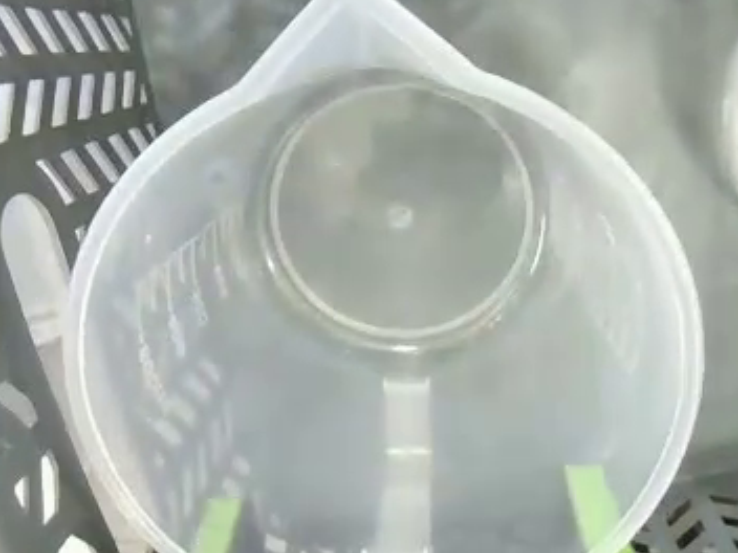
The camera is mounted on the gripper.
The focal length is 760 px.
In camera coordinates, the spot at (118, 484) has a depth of 4.5 inches.
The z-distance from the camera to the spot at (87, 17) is 6.8 inches.
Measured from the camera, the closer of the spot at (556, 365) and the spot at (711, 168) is the spot at (556, 365).
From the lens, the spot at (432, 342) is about 8.6 inches away.
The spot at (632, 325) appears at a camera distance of 5.0 inches.
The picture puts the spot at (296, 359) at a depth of 7.7 inches.
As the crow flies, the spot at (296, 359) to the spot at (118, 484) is 3.4 inches.
